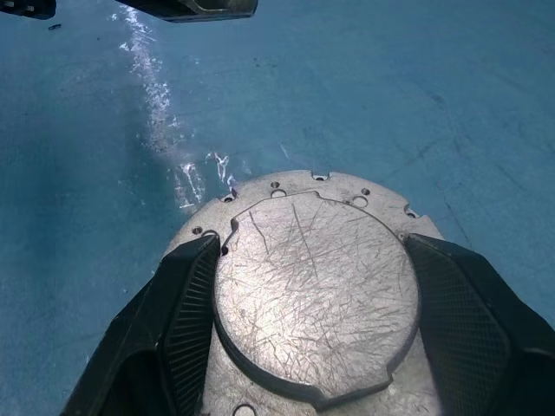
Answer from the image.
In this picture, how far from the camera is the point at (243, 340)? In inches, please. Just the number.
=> 3.2
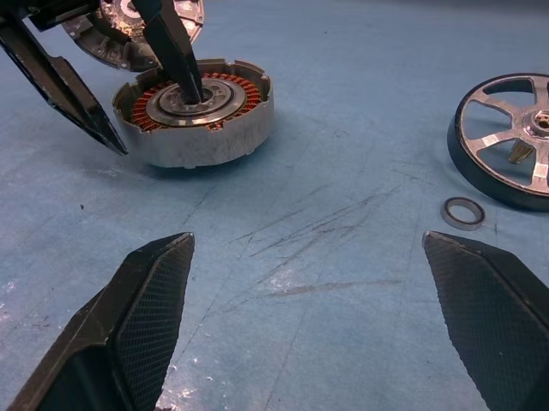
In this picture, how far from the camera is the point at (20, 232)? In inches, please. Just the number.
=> 6.8
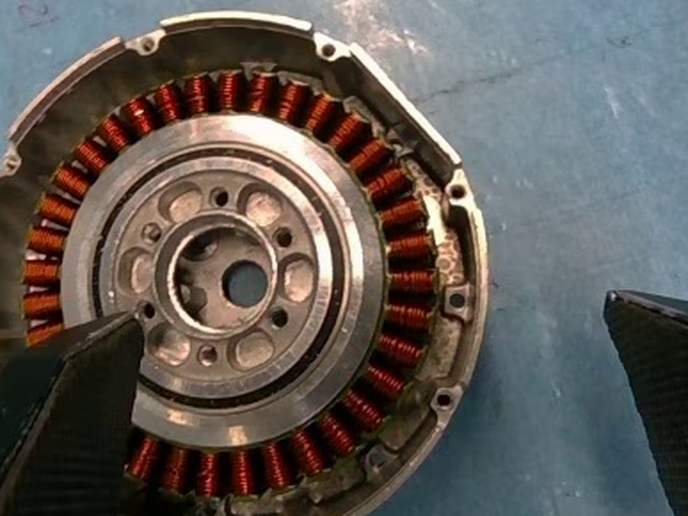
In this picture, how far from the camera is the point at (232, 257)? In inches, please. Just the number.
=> 5.4
